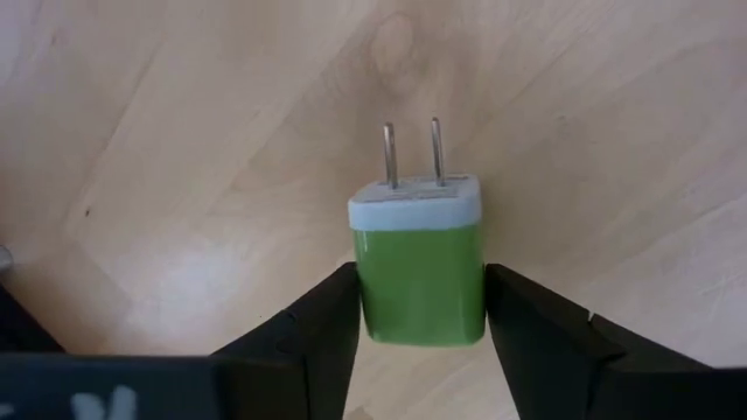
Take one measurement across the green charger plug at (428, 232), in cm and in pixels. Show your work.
Real span: about 3.1 cm
Edge pixels: (353, 235), (478, 231)
Span in pixels = sqrt((478 - 353)^2 + (235 - 231)^2) = 125 px
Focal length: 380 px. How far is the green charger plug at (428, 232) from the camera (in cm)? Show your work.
Distance from the camera = focal length * real span / span in pixels = 380 * 3.1 / 125 = 9.4 cm
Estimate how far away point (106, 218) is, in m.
0.152
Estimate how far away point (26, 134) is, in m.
0.151
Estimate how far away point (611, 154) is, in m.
0.102
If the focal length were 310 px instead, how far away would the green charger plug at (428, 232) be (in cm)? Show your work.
Distance from the camera = focal length * real span / span in pixels = 310 * 3.1 / 125 = 7.7 cm
